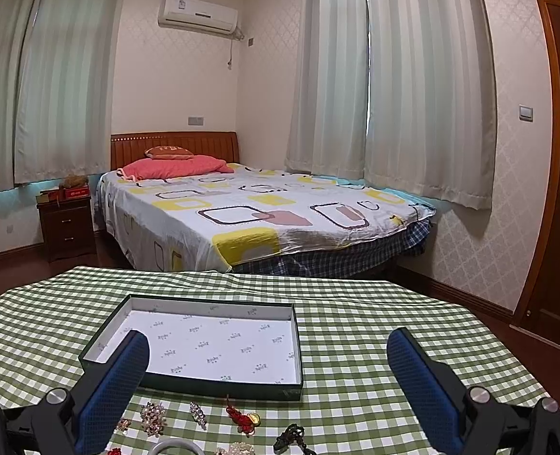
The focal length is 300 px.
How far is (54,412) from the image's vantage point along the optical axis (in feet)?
0.159

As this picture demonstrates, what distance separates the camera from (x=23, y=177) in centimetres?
167.1

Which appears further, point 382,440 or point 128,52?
point 128,52

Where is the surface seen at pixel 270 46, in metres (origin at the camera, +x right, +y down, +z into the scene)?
(-0.069, -1.819, 2.545)

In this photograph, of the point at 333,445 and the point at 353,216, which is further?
the point at 353,216

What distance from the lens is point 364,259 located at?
4.107 ft

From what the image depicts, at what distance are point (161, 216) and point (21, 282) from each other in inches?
58.10

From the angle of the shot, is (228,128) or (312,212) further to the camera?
(228,128)

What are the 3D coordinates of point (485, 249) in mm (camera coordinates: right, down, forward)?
(1221, 99, 1429)

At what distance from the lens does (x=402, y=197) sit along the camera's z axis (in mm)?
1785

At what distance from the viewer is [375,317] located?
562mm

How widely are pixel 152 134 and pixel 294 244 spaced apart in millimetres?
2198

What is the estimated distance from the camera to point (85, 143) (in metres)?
2.044

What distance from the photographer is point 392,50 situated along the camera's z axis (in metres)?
1.596

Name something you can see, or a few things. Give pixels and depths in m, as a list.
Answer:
- tray (198, 389): 0.336 m

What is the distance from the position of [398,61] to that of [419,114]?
40.4 cm

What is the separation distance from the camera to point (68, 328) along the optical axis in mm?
432

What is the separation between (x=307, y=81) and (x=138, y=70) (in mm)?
1572
